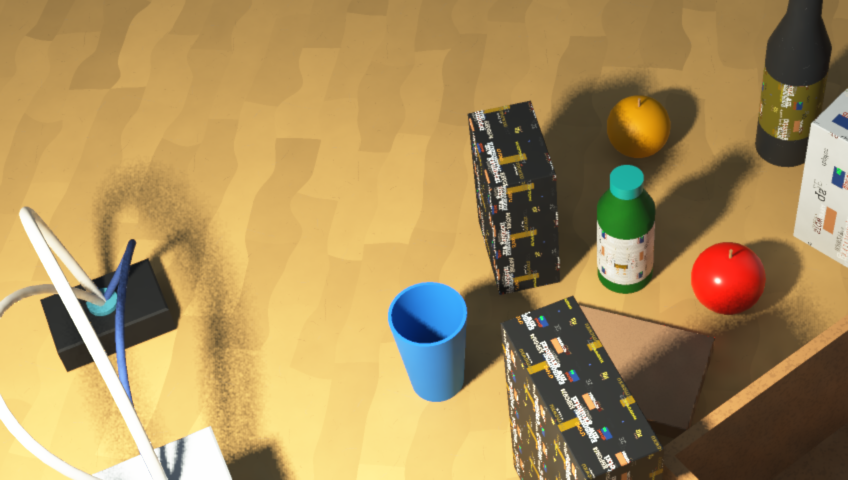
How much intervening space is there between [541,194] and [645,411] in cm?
21.2

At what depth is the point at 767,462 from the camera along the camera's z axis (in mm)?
1224

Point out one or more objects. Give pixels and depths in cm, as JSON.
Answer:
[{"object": "cup", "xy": [426, 324], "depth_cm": 133.2}]

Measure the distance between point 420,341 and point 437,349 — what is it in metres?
0.085

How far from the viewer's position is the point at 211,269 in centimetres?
146.4

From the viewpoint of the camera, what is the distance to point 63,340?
138.1 centimetres

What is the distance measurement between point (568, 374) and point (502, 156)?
0.938ft

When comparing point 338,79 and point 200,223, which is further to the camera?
point 338,79

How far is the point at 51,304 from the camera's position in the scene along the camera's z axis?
141.0 cm

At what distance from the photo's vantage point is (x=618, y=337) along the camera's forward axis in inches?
52.84

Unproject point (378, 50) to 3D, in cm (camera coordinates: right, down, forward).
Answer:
(-5.1, -21.2, 163.9)

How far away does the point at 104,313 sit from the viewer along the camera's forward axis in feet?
4.570

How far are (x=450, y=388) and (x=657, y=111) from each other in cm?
36.4

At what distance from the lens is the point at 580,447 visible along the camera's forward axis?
104.6cm

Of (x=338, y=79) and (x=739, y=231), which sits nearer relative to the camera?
(x=739, y=231)

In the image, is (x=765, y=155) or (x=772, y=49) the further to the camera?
(x=765, y=155)

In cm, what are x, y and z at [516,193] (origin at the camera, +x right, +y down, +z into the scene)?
(8.2, -4.1, 130.0)

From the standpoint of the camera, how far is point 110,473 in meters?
1.180
